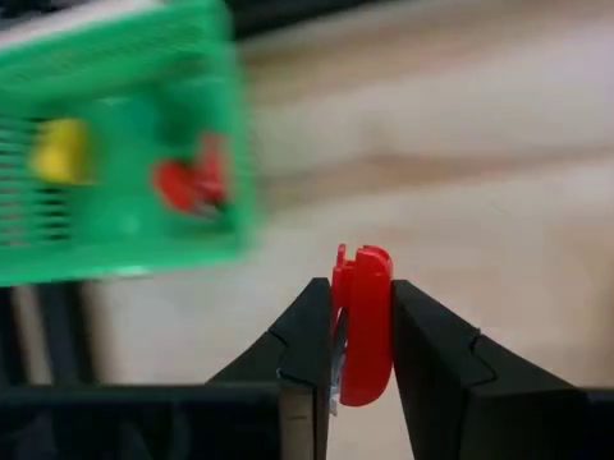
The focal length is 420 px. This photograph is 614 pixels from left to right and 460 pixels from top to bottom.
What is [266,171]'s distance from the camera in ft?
0.759

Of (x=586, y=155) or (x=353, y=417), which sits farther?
(x=353, y=417)

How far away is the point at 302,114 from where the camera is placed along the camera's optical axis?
22.5 centimetres

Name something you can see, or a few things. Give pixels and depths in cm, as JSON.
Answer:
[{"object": "green basket", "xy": [100, 152], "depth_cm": 25.6}]

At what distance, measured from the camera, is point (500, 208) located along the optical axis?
20.3 centimetres

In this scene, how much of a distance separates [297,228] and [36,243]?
0.497ft

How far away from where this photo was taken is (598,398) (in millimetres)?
35

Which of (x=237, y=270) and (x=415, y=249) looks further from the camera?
(x=237, y=270)

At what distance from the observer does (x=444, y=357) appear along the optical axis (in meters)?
0.065

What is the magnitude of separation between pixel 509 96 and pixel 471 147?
0.098 ft

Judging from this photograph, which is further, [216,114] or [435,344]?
[216,114]

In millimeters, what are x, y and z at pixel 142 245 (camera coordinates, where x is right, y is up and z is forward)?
(-90, -9, 229)

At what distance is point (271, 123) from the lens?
22.9cm

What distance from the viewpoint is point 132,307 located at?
260 millimetres

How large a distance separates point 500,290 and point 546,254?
0.092ft

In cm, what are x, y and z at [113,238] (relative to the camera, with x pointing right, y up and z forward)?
(-12.0, -0.5, 25.9)

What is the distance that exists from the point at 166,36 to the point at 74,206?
130 millimetres

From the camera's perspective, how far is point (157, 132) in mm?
245
